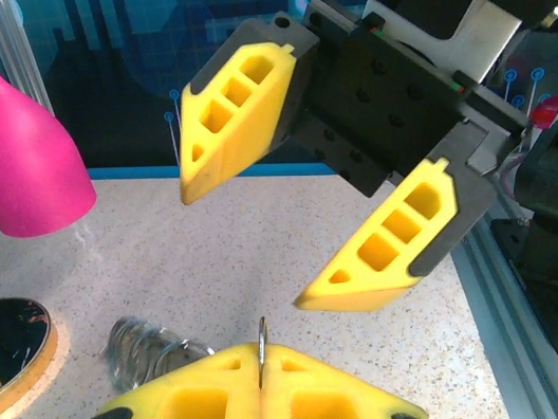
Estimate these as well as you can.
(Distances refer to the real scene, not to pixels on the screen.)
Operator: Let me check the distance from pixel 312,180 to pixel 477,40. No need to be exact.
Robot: Approx. 53 centimetres
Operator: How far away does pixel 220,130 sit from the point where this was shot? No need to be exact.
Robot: Approx. 14 centimetres
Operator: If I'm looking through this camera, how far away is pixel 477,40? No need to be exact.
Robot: Approx. 14 centimetres
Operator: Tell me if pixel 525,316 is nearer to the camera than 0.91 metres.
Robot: Yep
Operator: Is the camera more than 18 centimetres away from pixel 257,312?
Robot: Yep
